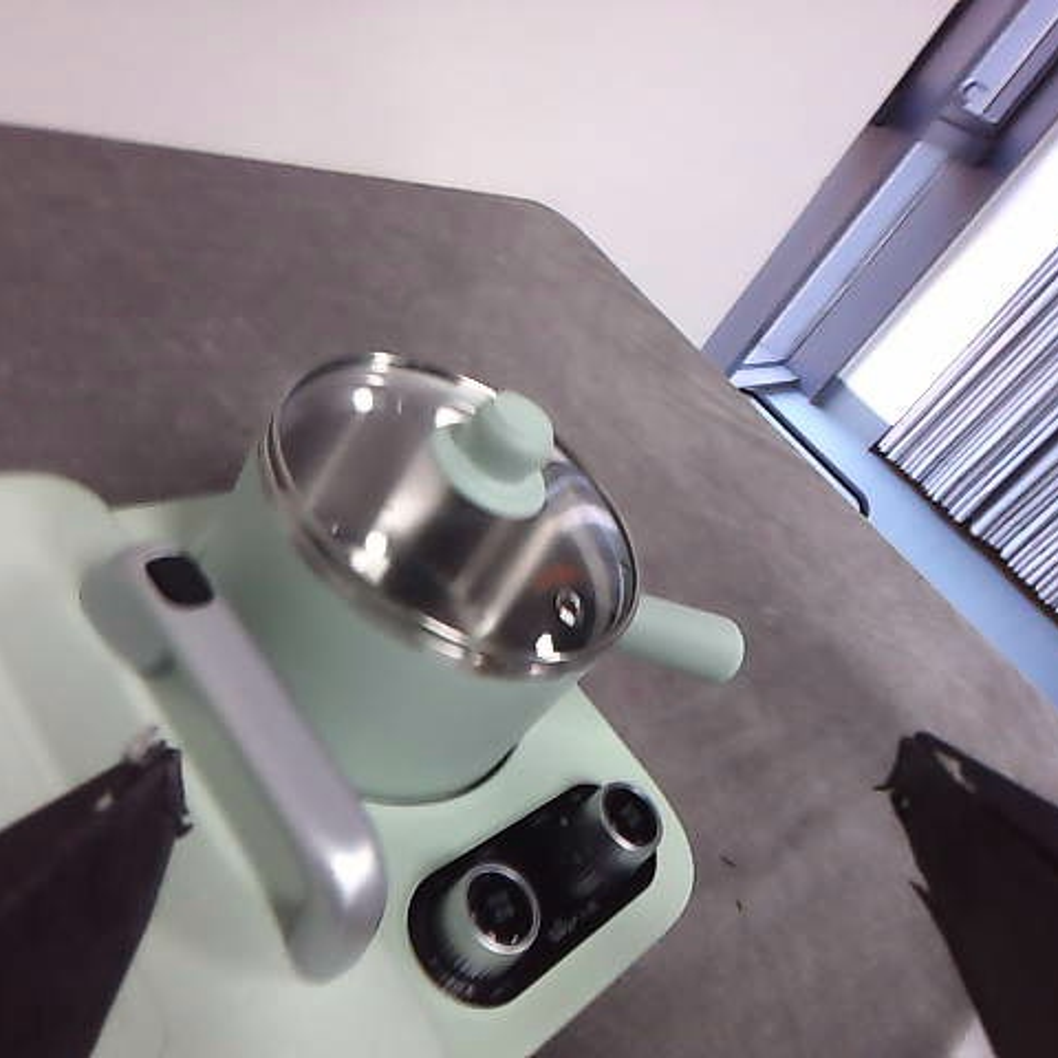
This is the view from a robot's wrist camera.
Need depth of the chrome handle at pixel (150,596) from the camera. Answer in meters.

0.300

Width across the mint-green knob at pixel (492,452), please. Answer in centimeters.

4.2

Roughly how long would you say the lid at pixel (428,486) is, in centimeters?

15.3

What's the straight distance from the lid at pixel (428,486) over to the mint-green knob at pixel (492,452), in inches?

1.0

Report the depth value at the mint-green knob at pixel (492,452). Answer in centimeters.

36.0

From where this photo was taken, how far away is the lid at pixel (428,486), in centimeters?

35.9

